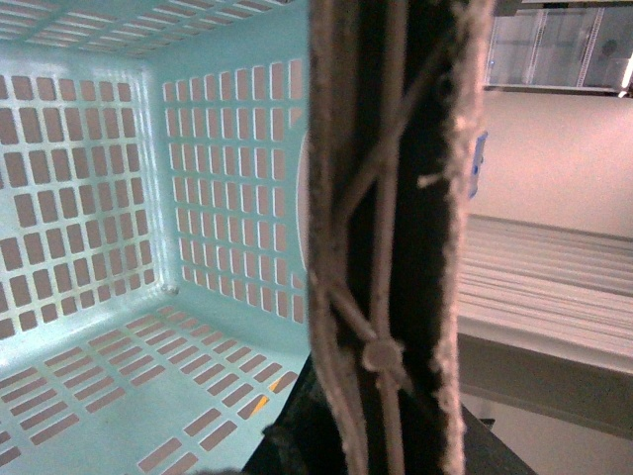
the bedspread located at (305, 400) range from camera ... bedspread not found
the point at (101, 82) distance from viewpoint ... 28.1 cm
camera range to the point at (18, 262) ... 26.8 cm
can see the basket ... true
